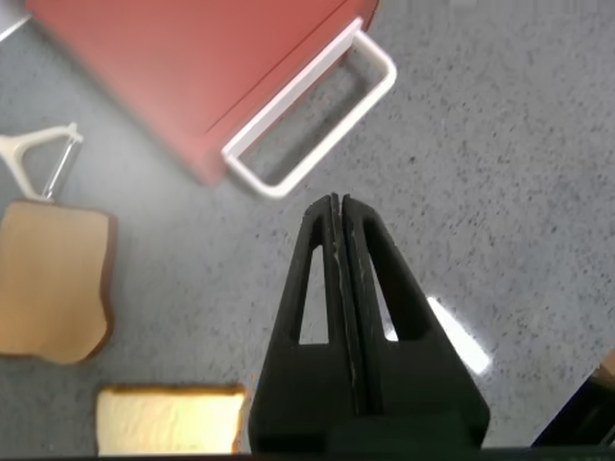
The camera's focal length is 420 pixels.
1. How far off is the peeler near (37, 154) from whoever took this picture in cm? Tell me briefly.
Somewhere near 33.4 centimeters.
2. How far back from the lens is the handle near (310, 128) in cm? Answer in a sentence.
I'd say 35.8 centimeters.
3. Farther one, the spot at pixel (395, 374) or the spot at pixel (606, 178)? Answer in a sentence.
It's the spot at pixel (606, 178).
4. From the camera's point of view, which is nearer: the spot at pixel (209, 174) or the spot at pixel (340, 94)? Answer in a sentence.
The spot at pixel (209, 174) sits closer.
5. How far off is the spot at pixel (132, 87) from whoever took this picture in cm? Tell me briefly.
Close to 27.8 centimeters.
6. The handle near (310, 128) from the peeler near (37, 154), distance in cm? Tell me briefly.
roughly 22.6 centimeters
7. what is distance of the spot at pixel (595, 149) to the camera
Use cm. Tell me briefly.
37.9 centimeters.
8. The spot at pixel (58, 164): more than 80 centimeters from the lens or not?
nope
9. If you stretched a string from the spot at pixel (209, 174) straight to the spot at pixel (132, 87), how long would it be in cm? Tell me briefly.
Roughly 7.8 centimeters in a straight line.
